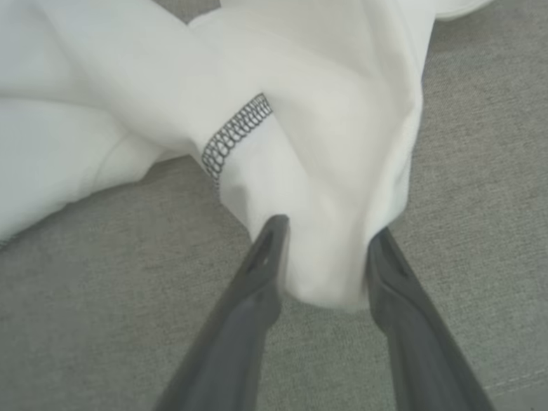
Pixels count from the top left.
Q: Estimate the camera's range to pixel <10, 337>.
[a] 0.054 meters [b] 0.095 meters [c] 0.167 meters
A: c
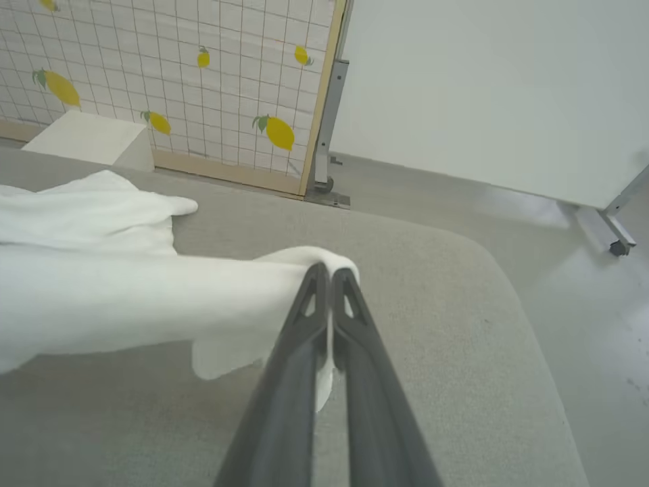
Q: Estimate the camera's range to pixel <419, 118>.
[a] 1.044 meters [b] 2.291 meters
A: a
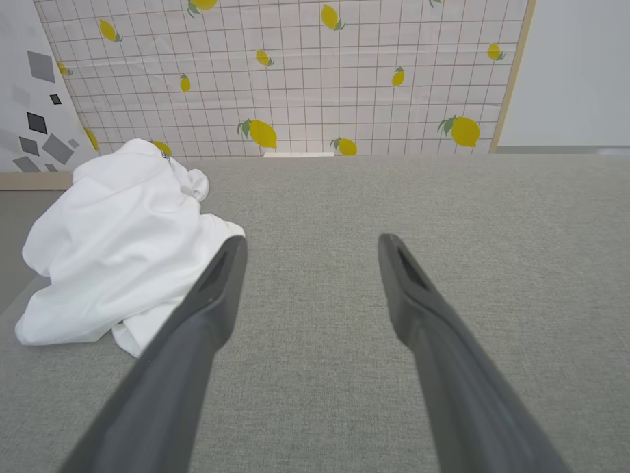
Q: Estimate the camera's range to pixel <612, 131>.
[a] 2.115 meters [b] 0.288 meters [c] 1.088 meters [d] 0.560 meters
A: c
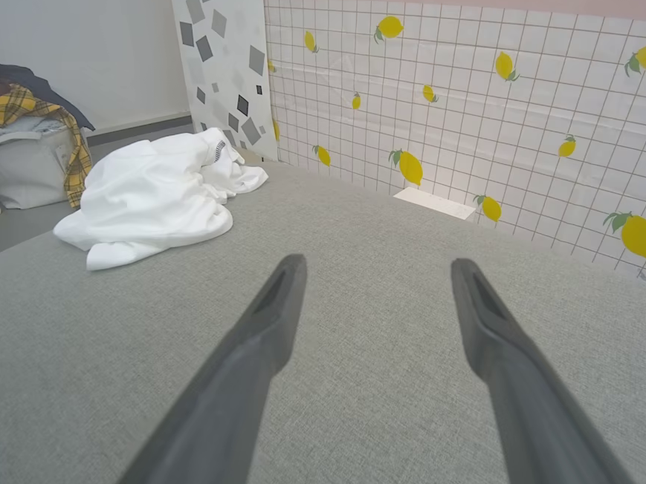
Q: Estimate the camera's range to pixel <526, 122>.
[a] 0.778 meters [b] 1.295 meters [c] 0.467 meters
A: a
